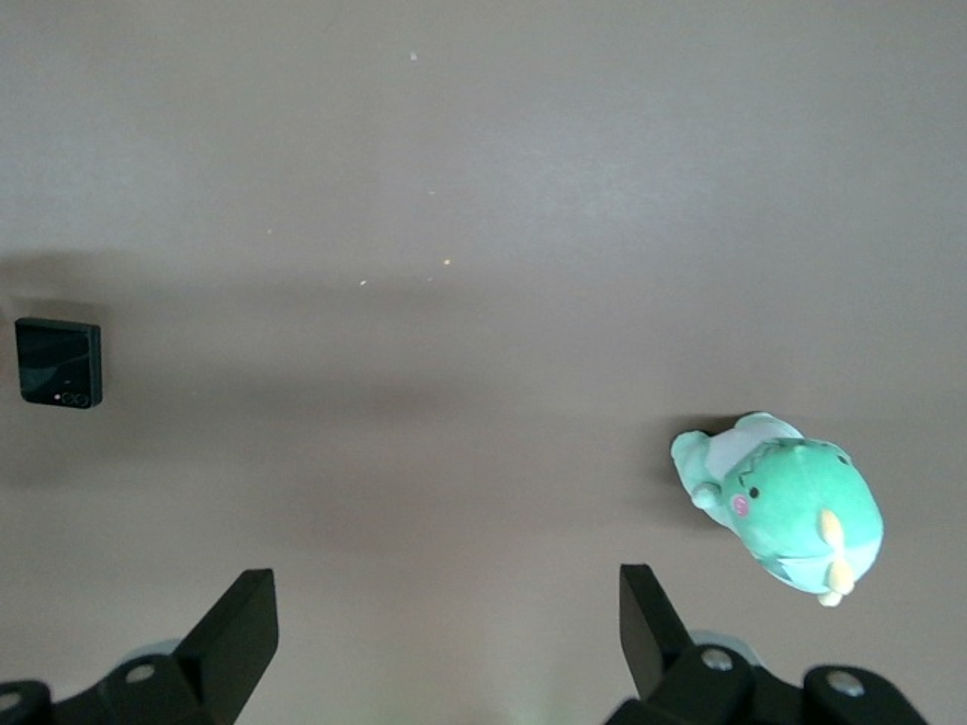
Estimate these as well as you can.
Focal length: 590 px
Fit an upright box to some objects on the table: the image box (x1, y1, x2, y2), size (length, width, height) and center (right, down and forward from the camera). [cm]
1. green dinosaur plush toy: [671, 412, 884, 606]; [10.0, 9.6, 18.1]; [23.5, 9.5, 48.1] cm

